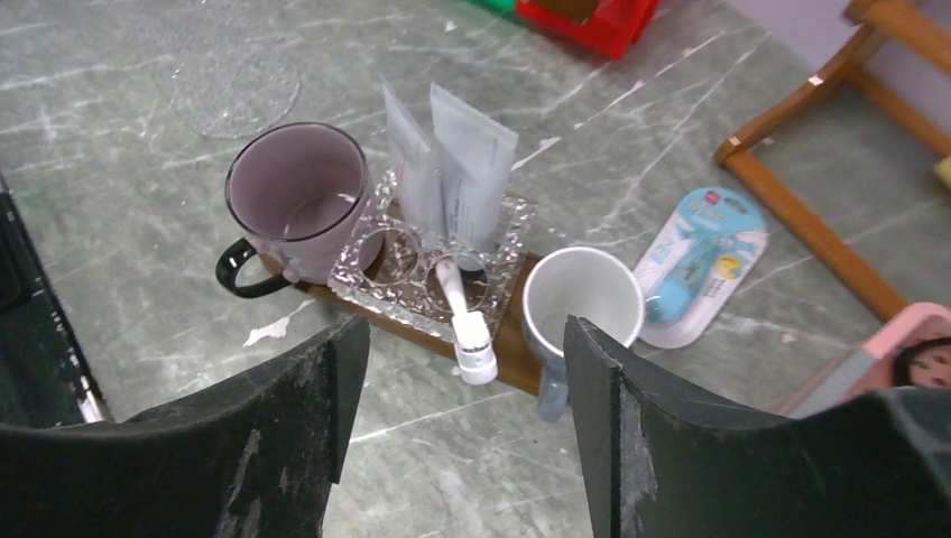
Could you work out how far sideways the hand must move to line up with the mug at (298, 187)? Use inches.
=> Should be 5.3 inches to the left.
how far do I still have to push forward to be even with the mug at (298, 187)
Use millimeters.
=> Close to 199 millimeters.
